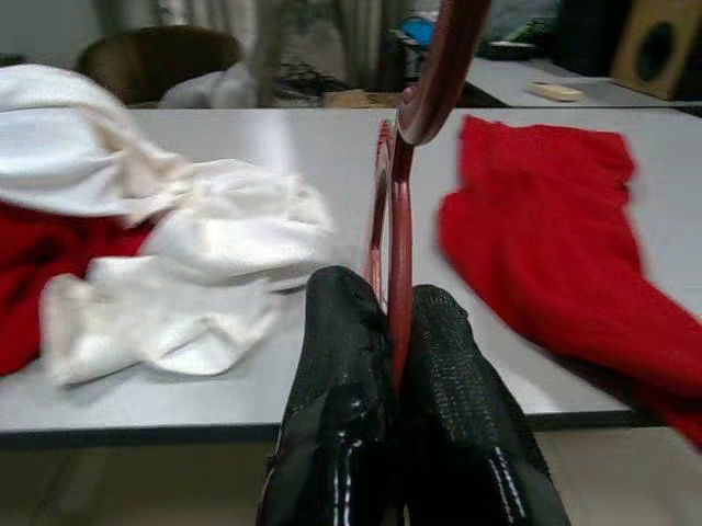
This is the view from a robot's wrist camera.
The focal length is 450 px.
### Let me know the depth of the surface at column 391, row 381. Measure in metres. Round it. Number only.
0.06

### The surface at column 473, row 150 and the surface at column 453, row 346: which one is nearer to the camera?
surface at column 453, row 346

### For this image, is the camera closer to the surface at column 516, row 301 or not, when compared with the surface at column 444, row 99?
no

### I want to know how far the surface at column 132, row 205 is from the camera. Measure in metres. Round it. Number only.
0.34

### I need the actual distance from the surface at column 132, row 205 to the surface at column 483, row 232, not the on-screen one. Measure in metres. Round it. Number only.
0.28

### What's the as-the-crow-flies distance from the surface at column 516, row 301 to the surface at column 473, row 150? Measure in metres. Round it. Number only.
0.33

